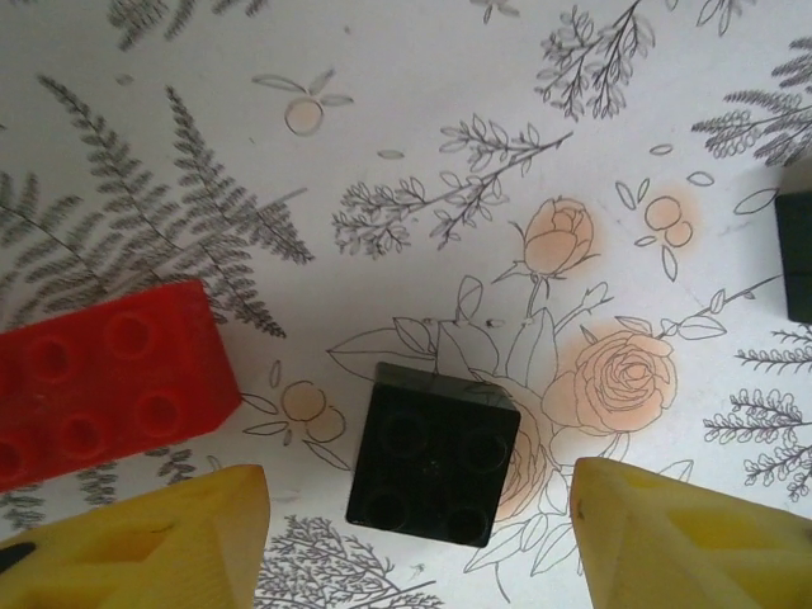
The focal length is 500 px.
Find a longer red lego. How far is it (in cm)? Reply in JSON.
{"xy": [108, 381], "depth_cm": 9.7}
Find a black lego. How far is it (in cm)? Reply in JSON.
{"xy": [434, 453], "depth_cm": 10.2}
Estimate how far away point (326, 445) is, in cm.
12.1
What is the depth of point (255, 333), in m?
0.118
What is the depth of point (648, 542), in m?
0.064
